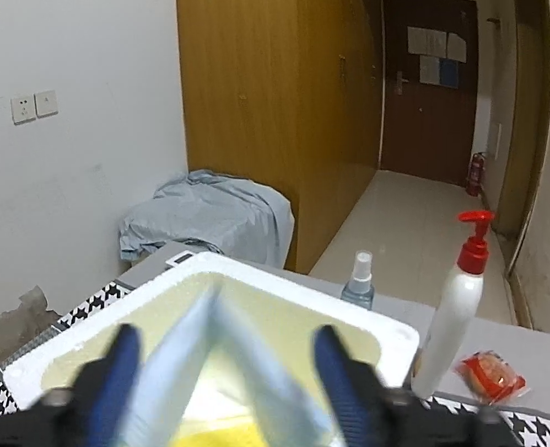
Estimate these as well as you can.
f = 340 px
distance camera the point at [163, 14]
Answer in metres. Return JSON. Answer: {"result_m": 1.254}
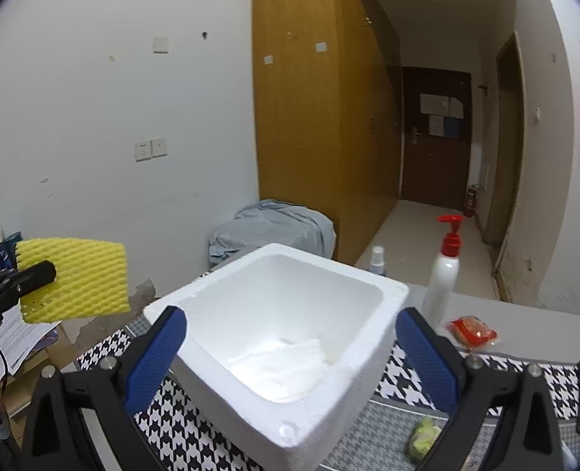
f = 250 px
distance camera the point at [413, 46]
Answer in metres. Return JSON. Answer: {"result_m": 2.573}
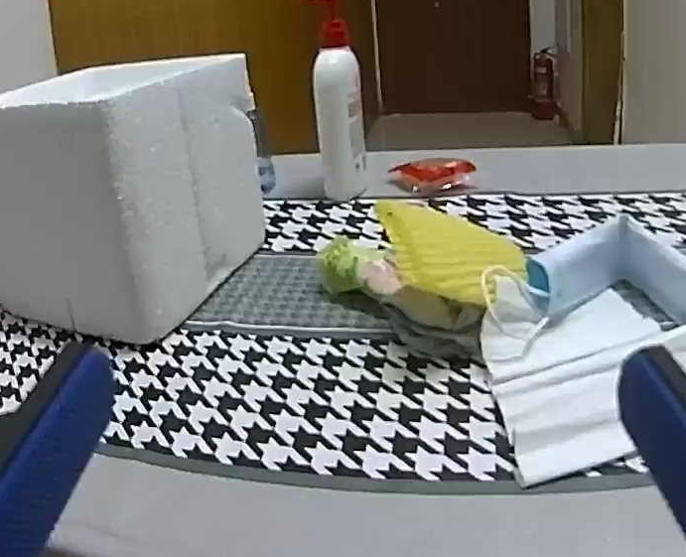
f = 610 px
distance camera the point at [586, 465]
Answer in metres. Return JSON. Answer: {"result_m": 0.256}
